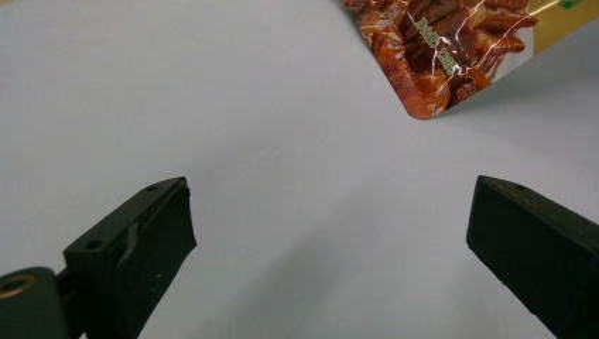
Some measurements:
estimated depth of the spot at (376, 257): 15 cm
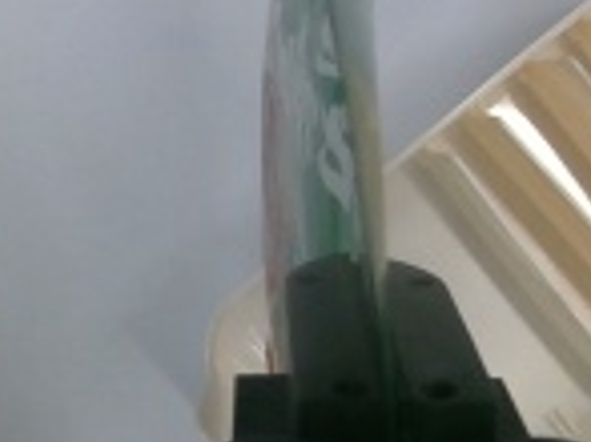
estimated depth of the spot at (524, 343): 36 cm
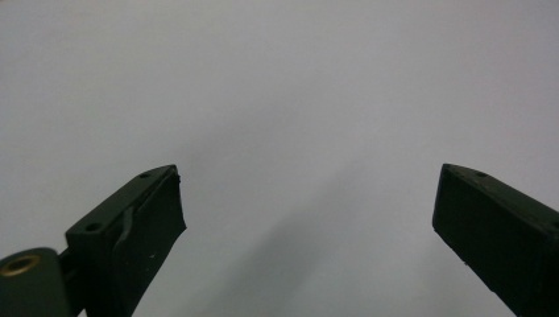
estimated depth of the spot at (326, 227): 15 cm
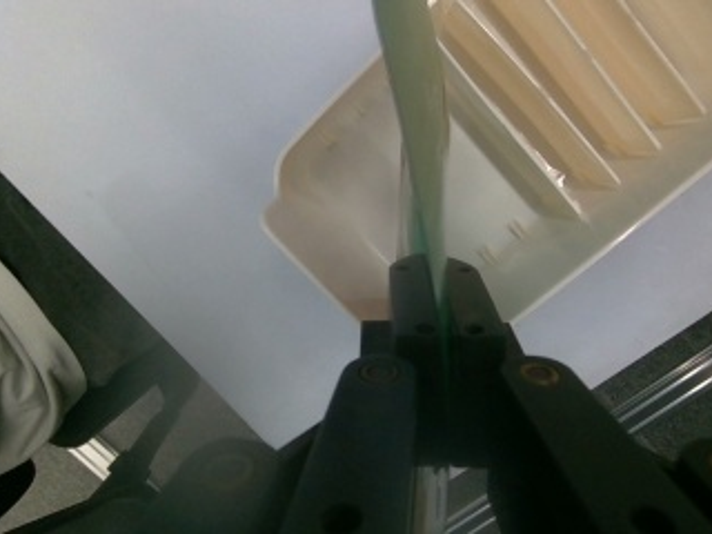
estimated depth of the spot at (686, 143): 23 cm
